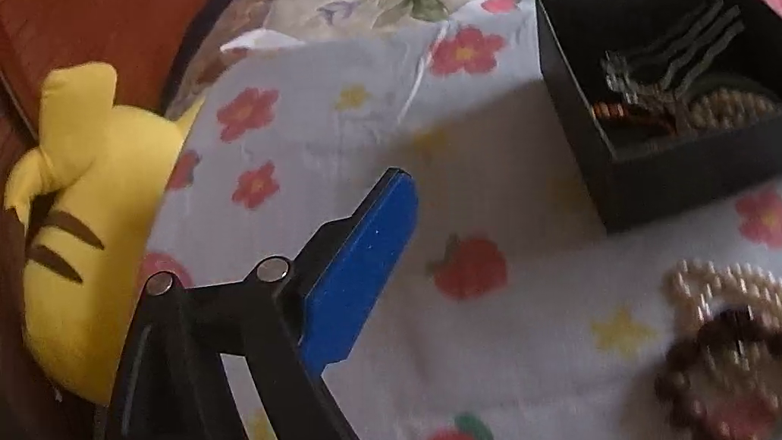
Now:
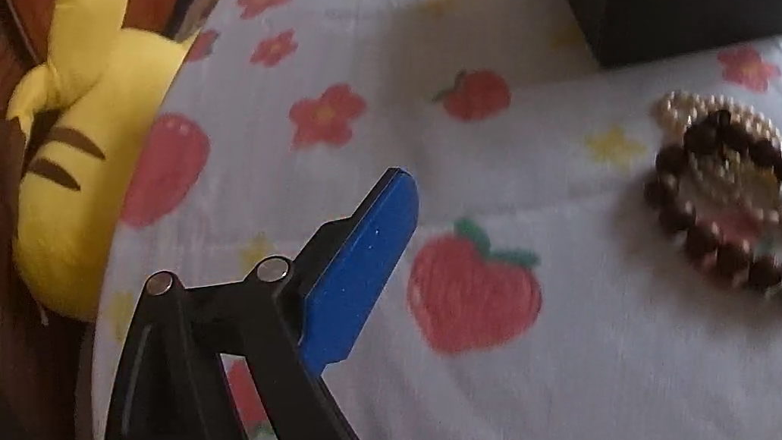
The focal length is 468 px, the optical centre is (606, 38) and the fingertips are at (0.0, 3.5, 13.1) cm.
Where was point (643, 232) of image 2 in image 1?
[651, 429]
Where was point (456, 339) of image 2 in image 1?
out of view
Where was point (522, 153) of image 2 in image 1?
[524, 340]
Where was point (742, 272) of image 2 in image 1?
out of view
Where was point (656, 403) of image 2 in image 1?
out of view
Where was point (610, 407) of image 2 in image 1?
out of view
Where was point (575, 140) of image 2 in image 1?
[579, 325]
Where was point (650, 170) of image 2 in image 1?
[660, 360]
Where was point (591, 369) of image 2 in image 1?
out of view
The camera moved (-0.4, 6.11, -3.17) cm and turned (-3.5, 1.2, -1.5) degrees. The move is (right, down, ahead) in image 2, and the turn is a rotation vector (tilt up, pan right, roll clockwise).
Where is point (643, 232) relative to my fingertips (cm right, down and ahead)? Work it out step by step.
In image 1: (651, 429)
Lens distortion: too large to triangulate
Estimated depth: about 16.7 cm
Right of the camera: about 1.4 cm
Down from the camera: about 7.4 cm
Offset = (right, down, depth) - fingertips = (1.4, 7.4, 16.7) - (0.0, 3.5, 13.1) = (1.4, 3.9, 3.6) cm
Between the fingers? no
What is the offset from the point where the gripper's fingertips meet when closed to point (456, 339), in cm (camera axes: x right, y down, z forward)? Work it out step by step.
In image 1: out of view, so can't triangulate
Estimated depth: about 12.7 cm
Right of the camera: about -5.0 cm
Down from the camera: about 10.1 cm
Offset = (right, down, depth) - fingertips = (-5.0, 10.1, 12.7) - (0.0, 3.5, 13.1) = (-5.0, 6.6, -0.4) cm
Between the fingers? no
